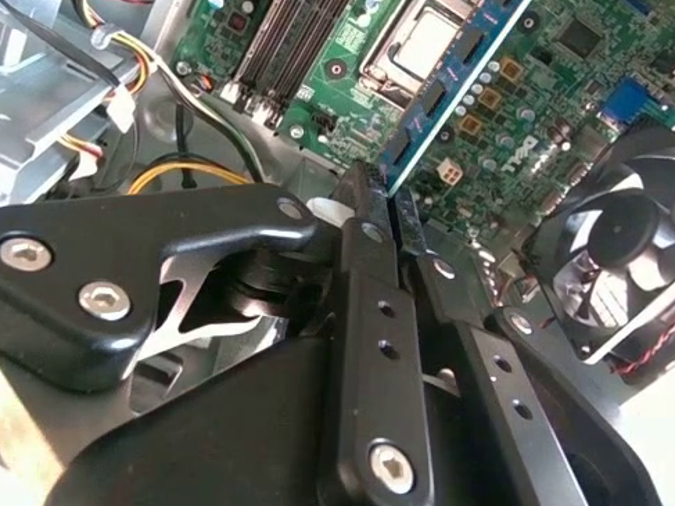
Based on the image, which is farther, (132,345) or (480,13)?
(480,13)

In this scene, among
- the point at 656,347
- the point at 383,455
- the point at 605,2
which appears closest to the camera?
the point at 383,455

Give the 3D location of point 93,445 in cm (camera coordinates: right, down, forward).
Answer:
(-2.8, 2.2, 6.3)

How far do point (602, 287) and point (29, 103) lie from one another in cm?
25.3

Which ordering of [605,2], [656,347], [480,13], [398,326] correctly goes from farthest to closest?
[605,2] > [656,347] > [480,13] > [398,326]

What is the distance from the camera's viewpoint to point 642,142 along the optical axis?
25.9 cm

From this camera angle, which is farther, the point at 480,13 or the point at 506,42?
the point at 506,42

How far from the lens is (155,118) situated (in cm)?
32.8

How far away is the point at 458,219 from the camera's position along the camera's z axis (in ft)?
1.166

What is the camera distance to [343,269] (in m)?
0.109

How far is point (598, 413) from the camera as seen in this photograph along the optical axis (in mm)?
102

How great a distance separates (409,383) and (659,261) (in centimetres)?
19.0

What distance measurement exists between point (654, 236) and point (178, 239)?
0.211 meters

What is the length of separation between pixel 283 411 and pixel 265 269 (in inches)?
1.63

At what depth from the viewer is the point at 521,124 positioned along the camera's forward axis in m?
0.320

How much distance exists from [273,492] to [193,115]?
293mm

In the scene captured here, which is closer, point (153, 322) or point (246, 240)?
point (153, 322)

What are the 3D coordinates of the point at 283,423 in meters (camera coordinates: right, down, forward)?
(-0.007, 0.023, 0.075)

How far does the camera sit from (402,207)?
15.2 centimetres

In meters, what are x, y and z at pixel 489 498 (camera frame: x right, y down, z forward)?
(0.021, 0.034, 0.077)

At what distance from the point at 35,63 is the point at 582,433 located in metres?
0.251

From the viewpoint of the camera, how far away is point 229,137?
322 mm

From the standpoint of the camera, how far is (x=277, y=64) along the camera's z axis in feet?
0.970
